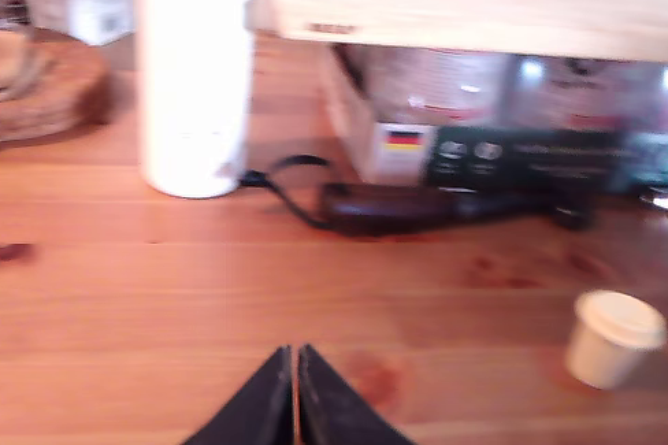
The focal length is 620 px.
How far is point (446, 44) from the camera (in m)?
0.378
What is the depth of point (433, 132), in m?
0.449
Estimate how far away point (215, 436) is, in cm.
9.3
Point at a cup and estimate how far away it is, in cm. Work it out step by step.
Location: (618, 329)
Opposite edges: (609, 388), (625, 295)
Size in pixels = √((625 − 609)² + (388 − 295)²) = 94 px
Actual size ≈ 5.0 cm
Depth = focal length × actual size ÷ size in pixels = 620 × 5.0 ÷ 94 = 33.0 cm
